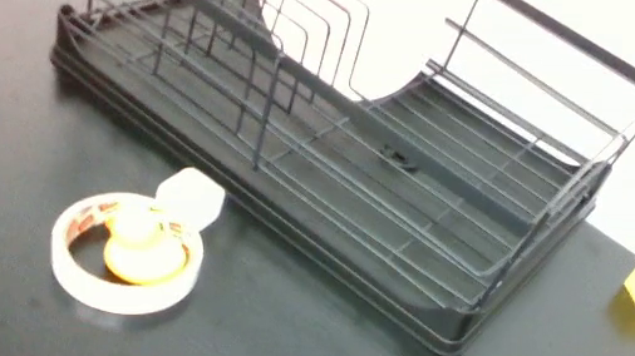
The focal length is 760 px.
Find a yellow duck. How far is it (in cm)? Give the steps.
Location: (142, 255)
Edges: (109, 218), (166, 278)
Apparent size = √((166 - 109)² + (278 - 218)²) = 83 px
Actual size ≈ 5.3 cm
Distance from the camera = focal length · actual size / apparent size = 760 · 5.3 / 83 = 48.5 cm
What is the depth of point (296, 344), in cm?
51.7
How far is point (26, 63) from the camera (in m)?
0.625
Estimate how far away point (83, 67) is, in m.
0.625
